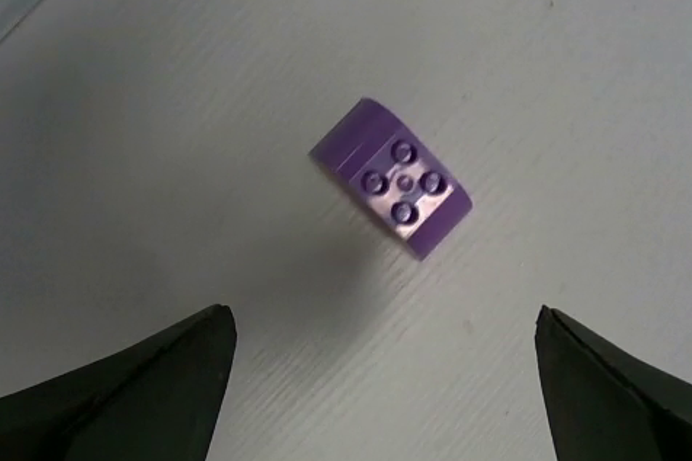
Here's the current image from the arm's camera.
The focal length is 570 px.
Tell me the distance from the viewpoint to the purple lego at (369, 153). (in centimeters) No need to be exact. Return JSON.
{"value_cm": 21}
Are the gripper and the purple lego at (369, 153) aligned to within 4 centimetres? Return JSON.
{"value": true}
